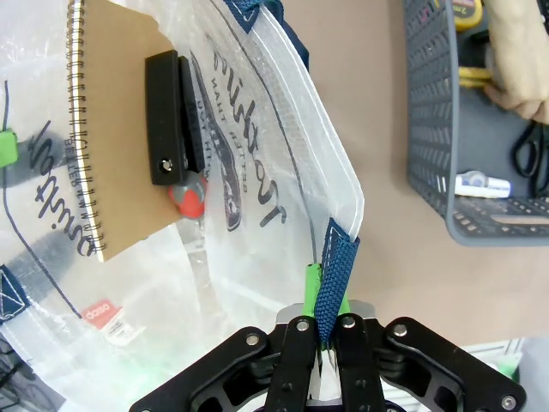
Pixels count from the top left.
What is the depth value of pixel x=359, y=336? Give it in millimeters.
96 millimeters
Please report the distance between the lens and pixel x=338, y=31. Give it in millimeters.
277 millimeters
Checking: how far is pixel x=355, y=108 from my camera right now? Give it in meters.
0.293 meters
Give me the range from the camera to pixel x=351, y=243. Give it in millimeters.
117 millimeters
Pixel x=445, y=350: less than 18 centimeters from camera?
yep
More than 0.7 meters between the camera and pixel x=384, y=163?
nope
